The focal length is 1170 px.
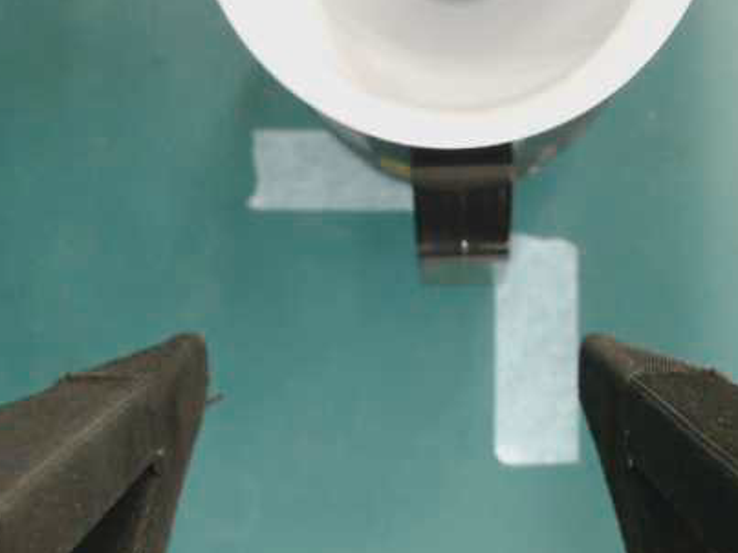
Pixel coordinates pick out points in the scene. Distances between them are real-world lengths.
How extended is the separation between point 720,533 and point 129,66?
20.3 cm

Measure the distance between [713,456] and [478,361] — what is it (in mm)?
152

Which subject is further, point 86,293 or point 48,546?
point 86,293

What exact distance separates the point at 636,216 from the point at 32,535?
0.185 metres

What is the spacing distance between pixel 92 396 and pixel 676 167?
17.0cm

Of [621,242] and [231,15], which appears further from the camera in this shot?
[621,242]

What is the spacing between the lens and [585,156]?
0.257 meters

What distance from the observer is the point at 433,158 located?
0.195 meters

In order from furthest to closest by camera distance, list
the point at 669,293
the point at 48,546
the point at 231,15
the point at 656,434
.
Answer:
the point at 669,293 > the point at 231,15 > the point at 656,434 > the point at 48,546

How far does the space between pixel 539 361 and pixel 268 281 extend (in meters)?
0.062

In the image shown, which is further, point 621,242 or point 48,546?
point 621,242

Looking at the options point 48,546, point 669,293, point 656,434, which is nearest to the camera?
point 48,546

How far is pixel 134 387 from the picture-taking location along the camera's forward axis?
12.4 centimetres

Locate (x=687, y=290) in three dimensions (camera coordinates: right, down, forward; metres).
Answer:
(0.069, 0.003, 0.251)

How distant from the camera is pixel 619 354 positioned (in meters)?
0.140

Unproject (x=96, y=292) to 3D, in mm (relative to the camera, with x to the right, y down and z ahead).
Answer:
(-61, 3, 262)

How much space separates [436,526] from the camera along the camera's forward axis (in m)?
0.248

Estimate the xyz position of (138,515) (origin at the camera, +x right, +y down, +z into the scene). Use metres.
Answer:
(-0.026, 0.027, 0.132)

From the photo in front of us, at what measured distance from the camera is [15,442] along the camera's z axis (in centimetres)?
10.4

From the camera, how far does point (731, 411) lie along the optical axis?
11.1 centimetres

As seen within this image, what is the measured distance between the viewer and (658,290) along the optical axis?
251 millimetres

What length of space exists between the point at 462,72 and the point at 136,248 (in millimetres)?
89

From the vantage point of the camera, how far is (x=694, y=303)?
0.250 metres
